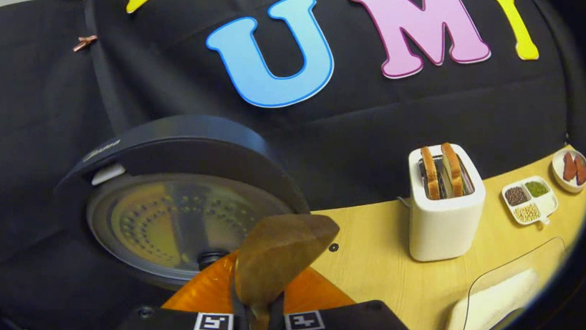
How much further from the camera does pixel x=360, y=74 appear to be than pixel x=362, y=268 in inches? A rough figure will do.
about 4 in

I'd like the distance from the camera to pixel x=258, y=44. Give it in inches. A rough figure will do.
about 20 in

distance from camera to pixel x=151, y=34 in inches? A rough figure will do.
about 20 in

